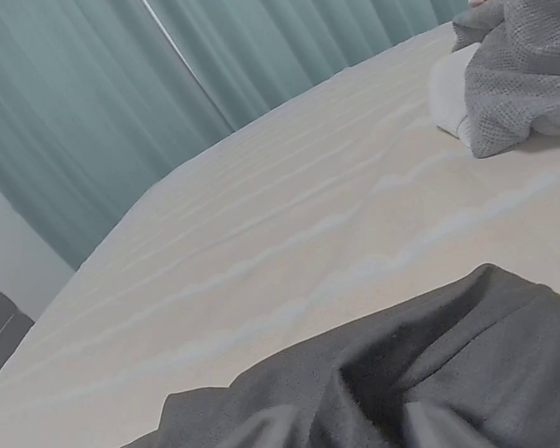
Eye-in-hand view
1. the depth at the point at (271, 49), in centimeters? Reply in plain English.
Seen from the camera, the point at (271, 49) lies at a depth of 127 cm.
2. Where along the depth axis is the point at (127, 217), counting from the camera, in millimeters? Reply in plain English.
The range from the camera to the point at (127, 217) is 1079 mm.
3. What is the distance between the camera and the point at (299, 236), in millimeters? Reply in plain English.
From where the picture was taken, the point at (299, 236) is about 256 mm away.
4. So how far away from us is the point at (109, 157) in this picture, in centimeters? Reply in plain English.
The camera sees the point at (109, 157) at a depth of 167 cm.
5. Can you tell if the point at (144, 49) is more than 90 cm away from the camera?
Yep
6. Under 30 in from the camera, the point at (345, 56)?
Nope
